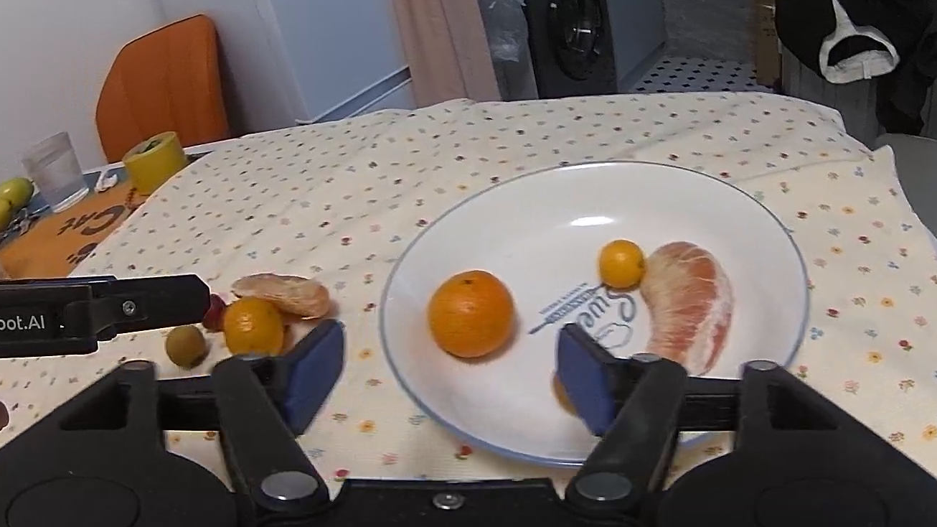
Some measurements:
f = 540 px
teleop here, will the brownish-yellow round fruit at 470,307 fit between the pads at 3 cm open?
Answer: no
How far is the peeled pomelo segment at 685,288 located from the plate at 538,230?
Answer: approx. 10.4 cm
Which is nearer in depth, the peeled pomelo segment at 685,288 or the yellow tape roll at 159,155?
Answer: the peeled pomelo segment
